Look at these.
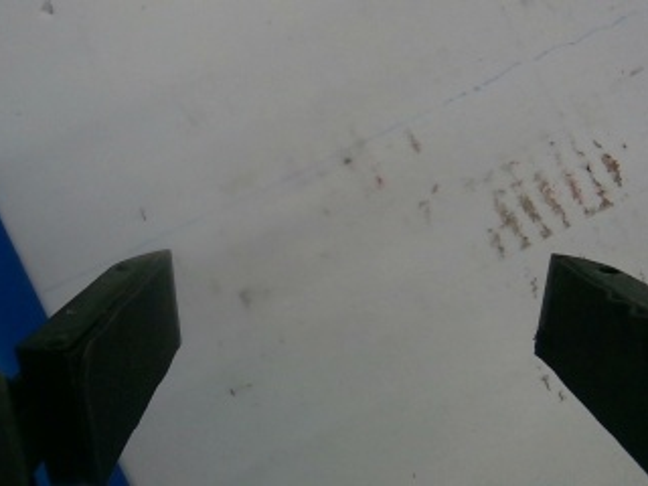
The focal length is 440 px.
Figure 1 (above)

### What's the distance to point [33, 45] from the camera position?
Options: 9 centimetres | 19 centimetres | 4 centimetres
19 centimetres

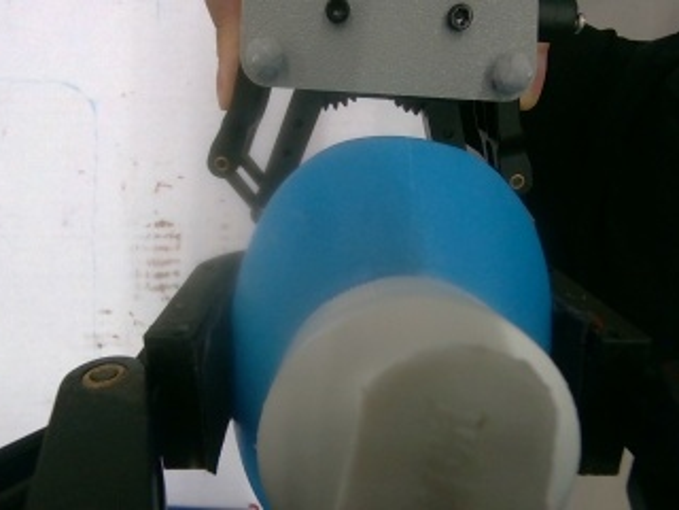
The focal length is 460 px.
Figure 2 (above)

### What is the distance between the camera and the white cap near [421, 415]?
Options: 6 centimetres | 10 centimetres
6 centimetres

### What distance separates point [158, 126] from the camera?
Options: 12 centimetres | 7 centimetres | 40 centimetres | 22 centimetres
40 centimetres

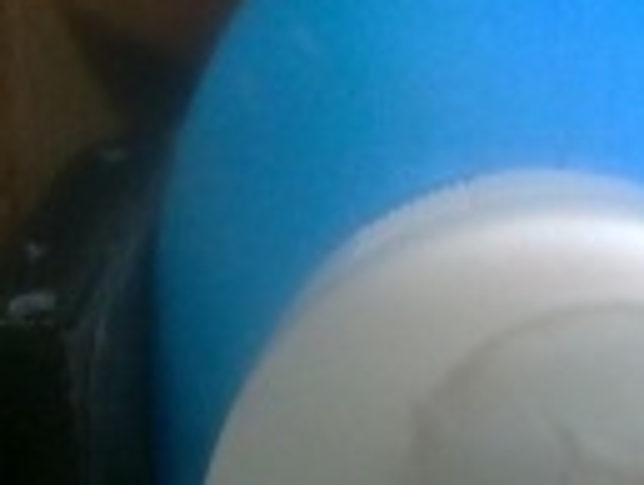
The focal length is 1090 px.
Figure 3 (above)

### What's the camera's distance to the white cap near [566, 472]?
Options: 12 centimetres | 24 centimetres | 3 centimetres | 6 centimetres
6 centimetres

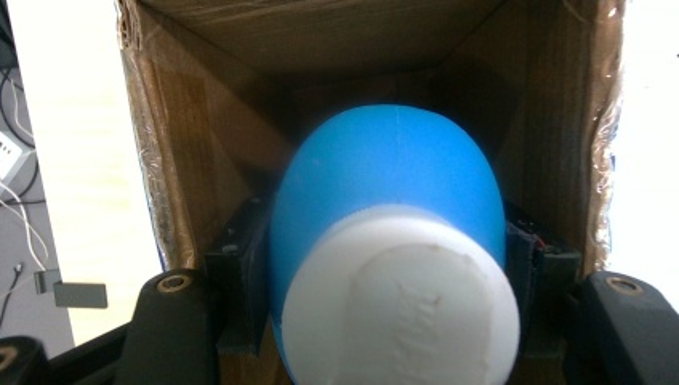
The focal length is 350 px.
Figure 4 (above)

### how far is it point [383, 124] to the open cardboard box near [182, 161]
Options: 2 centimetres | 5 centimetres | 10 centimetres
5 centimetres

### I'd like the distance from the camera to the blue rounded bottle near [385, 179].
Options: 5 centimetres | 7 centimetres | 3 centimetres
7 centimetres

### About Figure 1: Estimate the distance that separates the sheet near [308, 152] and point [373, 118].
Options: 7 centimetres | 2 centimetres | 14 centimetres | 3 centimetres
3 centimetres

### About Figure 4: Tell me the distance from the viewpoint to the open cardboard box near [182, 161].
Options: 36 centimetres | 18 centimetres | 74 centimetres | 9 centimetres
9 centimetres

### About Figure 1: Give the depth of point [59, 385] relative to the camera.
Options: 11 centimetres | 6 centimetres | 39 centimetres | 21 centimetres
6 centimetres

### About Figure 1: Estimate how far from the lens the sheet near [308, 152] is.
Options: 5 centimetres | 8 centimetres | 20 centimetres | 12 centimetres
20 centimetres

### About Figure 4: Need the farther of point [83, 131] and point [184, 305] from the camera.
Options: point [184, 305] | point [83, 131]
point [83, 131]

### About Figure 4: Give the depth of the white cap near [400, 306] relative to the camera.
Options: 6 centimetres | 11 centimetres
6 centimetres

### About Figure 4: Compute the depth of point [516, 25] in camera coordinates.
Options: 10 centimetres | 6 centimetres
10 centimetres

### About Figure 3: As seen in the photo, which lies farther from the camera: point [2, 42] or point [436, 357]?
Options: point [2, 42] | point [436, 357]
point [2, 42]

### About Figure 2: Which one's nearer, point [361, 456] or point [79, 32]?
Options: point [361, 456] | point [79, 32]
point [361, 456]

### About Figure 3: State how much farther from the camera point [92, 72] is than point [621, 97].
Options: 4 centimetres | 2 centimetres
4 centimetres

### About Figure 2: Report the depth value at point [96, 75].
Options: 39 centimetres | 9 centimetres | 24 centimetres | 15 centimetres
39 centimetres

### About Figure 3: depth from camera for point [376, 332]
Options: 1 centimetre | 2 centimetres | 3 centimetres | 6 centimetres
6 centimetres

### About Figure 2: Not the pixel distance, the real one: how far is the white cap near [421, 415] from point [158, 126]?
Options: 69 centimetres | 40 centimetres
40 centimetres

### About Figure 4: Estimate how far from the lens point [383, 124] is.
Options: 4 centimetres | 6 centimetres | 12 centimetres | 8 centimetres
8 centimetres

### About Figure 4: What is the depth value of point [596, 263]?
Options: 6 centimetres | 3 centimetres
6 centimetres

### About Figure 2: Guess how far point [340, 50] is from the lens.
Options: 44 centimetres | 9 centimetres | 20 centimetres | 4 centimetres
9 centimetres

